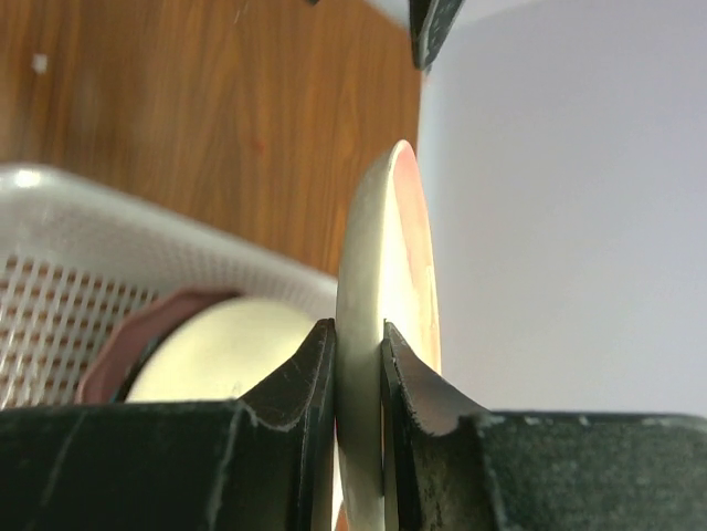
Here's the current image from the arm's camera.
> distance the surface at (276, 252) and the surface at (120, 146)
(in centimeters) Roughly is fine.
18cm
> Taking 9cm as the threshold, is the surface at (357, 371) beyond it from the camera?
Yes
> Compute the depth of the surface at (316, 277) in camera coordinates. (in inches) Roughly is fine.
15in
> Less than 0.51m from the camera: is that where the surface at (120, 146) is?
Yes
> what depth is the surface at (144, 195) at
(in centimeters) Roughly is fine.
37cm
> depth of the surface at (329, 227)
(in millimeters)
542mm
